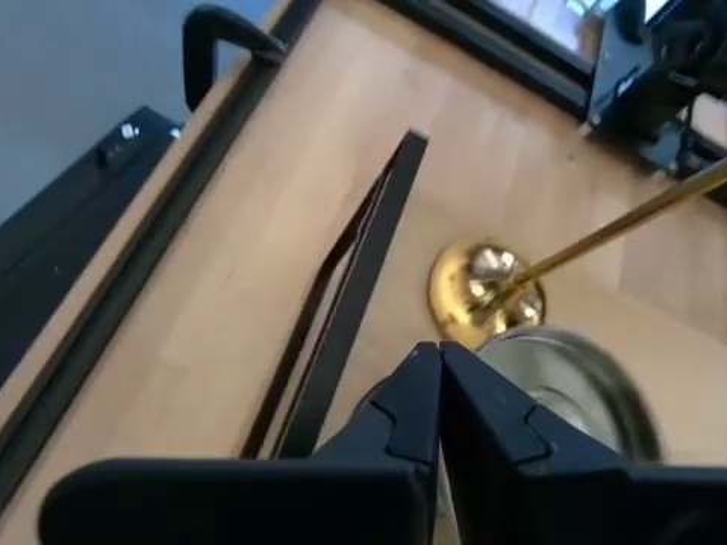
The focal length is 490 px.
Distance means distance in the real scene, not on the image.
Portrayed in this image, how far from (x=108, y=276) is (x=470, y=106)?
14.50 inches

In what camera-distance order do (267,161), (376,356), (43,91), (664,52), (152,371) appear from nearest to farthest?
(376,356) → (152,371) → (267,161) → (664,52) → (43,91)

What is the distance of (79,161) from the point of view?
74.5 cm

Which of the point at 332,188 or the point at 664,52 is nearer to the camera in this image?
the point at 332,188

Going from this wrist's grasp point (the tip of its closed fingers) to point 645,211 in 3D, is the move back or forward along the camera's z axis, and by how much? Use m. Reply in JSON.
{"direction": "forward", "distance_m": 0.053}

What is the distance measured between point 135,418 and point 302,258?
158mm

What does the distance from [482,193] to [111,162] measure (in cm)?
57.4

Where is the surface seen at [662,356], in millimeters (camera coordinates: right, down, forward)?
(296, 83, 467)

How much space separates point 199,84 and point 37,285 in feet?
1.313

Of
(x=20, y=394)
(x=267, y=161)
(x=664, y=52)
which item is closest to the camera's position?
(x=20, y=394)

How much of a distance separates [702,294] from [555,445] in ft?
1.874

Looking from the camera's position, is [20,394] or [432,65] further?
[432,65]

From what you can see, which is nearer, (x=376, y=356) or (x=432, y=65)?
(x=376, y=356)

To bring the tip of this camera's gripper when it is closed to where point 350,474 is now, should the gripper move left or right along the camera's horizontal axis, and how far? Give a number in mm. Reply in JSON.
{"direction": "left", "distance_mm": 17}

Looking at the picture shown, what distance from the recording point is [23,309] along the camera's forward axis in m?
0.655

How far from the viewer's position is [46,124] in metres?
1.144

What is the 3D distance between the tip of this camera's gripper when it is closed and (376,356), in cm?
11.4

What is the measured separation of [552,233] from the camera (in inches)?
18.69

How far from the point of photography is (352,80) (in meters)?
0.461

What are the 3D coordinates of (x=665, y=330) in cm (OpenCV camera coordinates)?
(30.7, 5.9, 47.9)

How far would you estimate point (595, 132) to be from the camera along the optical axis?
539 millimetres

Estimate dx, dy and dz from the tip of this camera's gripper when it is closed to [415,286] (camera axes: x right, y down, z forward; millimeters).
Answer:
(10, -13, 131)

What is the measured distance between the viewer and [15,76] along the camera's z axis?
1.168m

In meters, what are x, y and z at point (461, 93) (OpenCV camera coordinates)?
(0.101, -0.185, 0.502)

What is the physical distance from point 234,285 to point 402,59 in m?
0.290

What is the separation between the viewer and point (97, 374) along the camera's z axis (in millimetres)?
315

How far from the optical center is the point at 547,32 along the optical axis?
57.0 cm
